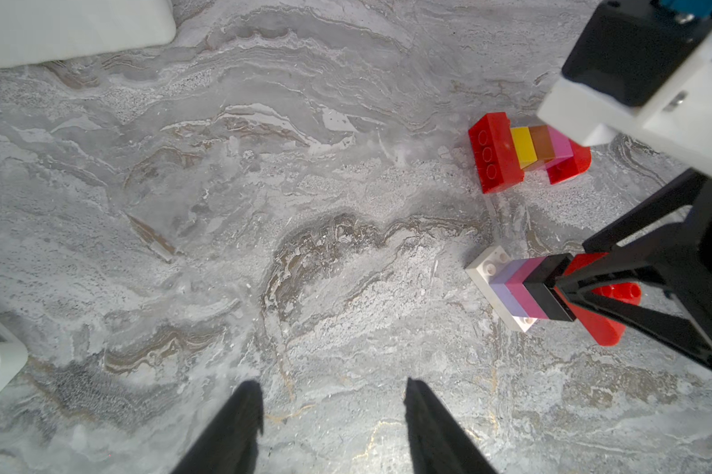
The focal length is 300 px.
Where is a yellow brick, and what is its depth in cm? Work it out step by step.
Position in the image: (523, 143)
Endpoints: (519, 127), (529, 164)
Size in the image = √((529 − 519)² + (164 − 127)²) = 38 px
Actual size ≈ 3.3 cm
Distance from the camera = focal length × actual size ÷ size in the image = 300 × 3.3 ÷ 38 = 26.1 cm
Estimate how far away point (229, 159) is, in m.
0.27
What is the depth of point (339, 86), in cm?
29.4
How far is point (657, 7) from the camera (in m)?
0.10
